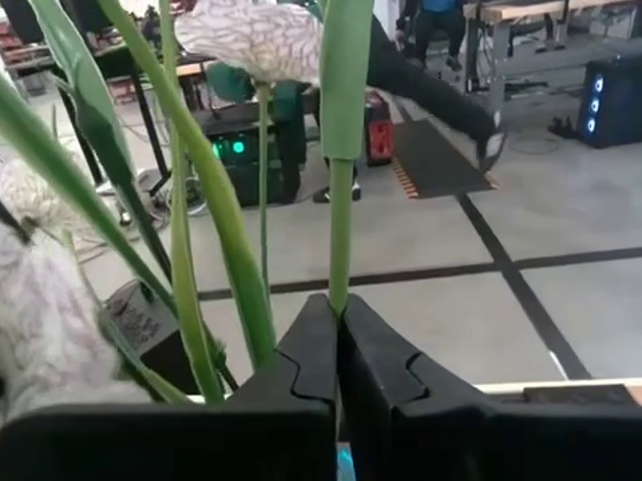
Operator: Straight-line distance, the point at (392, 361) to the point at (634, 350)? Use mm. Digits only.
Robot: 1669
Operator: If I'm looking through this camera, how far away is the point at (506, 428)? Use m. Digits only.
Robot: 0.036
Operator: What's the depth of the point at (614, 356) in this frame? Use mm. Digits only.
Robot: 1383
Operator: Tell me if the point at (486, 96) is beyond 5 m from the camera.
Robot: No
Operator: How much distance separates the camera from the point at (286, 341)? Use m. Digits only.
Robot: 0.079
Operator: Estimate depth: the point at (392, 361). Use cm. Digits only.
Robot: 7.1
